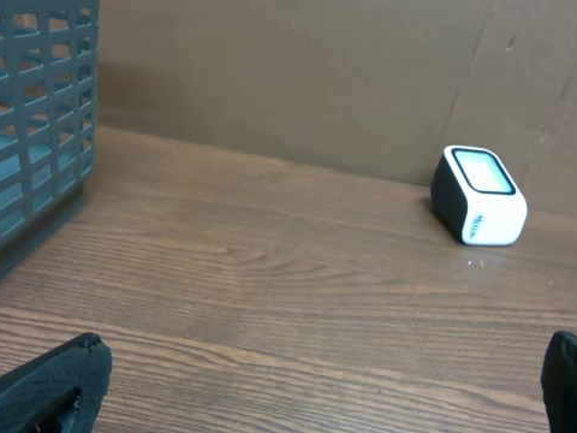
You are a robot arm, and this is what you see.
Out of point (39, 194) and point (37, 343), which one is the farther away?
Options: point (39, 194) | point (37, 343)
point (39, 194)

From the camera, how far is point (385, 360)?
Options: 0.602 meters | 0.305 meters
0.305 meters

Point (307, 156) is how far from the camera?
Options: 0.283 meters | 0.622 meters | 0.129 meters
0.622 meters

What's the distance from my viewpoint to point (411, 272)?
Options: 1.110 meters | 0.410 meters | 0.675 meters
0.410 meters

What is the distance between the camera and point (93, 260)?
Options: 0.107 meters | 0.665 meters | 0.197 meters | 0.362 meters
0.362 meters

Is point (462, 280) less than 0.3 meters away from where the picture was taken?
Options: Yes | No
No

